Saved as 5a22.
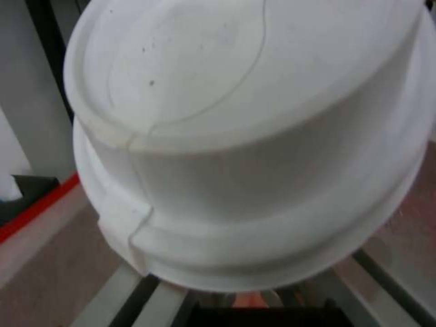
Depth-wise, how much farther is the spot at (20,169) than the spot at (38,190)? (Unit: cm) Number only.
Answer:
10.0
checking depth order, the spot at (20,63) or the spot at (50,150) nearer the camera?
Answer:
spot at (20,63)
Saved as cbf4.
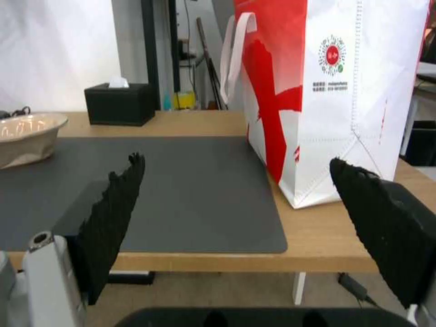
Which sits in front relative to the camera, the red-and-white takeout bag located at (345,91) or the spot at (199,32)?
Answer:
red-and-white takeout bag located at (345,91)
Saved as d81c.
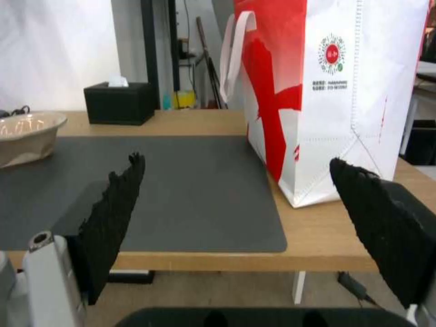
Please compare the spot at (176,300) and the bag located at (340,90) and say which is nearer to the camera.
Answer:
bag located at (340,90)
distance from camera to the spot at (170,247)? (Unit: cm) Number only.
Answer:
34.4
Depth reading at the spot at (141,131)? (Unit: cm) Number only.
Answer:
72.1
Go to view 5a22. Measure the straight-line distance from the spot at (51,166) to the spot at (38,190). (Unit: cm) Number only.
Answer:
18.6
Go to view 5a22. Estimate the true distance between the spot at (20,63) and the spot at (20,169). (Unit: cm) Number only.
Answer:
23.3
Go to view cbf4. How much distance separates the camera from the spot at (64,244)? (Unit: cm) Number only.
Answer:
7.0
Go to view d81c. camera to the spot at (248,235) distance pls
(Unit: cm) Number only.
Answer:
36.2
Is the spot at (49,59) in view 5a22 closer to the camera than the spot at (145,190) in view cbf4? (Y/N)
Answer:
N
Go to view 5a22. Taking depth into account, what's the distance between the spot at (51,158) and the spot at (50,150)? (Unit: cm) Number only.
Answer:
2.0
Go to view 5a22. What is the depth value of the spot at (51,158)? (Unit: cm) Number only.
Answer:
71.5
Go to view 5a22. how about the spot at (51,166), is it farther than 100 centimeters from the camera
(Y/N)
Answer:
N
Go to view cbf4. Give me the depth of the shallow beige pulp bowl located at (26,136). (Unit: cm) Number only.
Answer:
48.5
